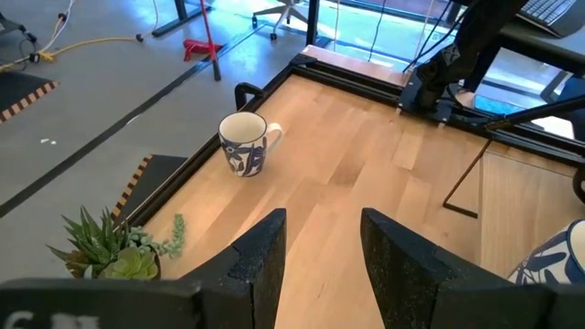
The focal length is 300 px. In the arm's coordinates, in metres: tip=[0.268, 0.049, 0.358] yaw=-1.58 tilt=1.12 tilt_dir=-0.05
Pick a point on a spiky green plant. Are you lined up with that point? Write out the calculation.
Spiky green plant: pixel (109, 249)
Where the gripper would land if lowered vertically: below the image
Offset right in the image ≈ -0.236 m
Offset up in the image ≈ 0.131 m
Image right, in the arm's axes = (cos(yaw), sin(yaw)) = (cos(-1.58), sin(-1.58)) = (-0.009, -1.000)
Image up, in the arm's axes = (-sin(yaw), cos(yaw)) = (1.000, -0.009)
Move = offset right × image right + offset up × image up = -0.236 × (-0.009, -1.000) + 0.131 × (1.000, -0.009) = (0.133, 0.235) m
Target = tip + move = (0.268, 0.049) + (0.133, 0.235) = (0.401, 0.284) m
Distance to move = √(0.133² + 0.235²) = 0.270 m
Lined up (within 0.02 m)? 0.270 ≥ 0.02, so no
